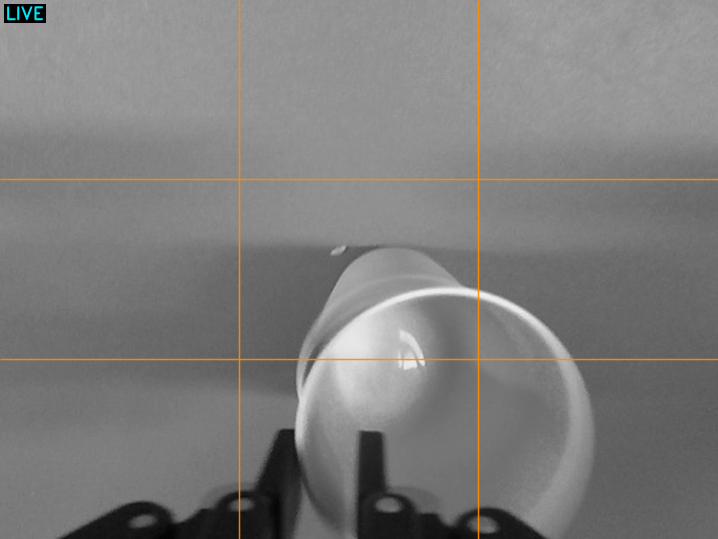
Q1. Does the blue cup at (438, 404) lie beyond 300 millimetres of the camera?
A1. nope

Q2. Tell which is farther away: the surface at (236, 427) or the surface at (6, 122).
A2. the surface at (236, 427)

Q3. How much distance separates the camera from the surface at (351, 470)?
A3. 171 millimetres

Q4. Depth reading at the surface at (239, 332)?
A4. 272 millimetres

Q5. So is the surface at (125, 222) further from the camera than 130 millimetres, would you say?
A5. yep

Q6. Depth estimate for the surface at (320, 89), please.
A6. 236 millimetres

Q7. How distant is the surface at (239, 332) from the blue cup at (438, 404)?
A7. 103 millimetres

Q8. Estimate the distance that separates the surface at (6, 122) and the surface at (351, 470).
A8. 208 millimetres

